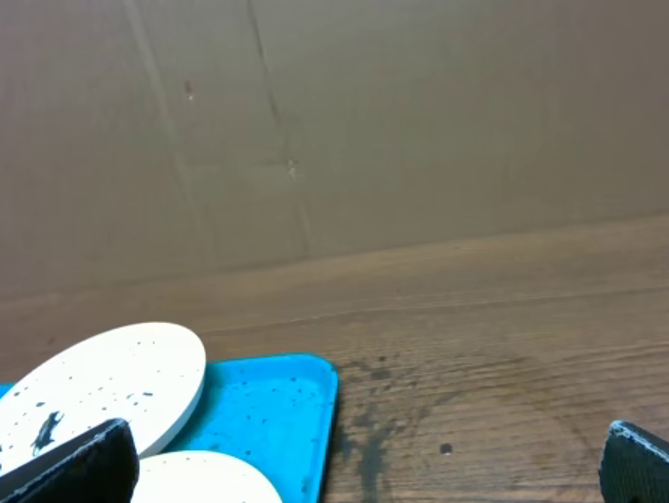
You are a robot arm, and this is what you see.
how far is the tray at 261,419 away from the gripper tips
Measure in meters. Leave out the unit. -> 0.303
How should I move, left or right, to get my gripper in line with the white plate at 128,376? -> left
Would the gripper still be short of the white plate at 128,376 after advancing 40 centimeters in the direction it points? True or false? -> False
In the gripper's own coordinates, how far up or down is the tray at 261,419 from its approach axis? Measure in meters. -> down 0.191
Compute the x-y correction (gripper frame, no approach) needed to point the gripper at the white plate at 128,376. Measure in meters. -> left 0.217, down 0.199
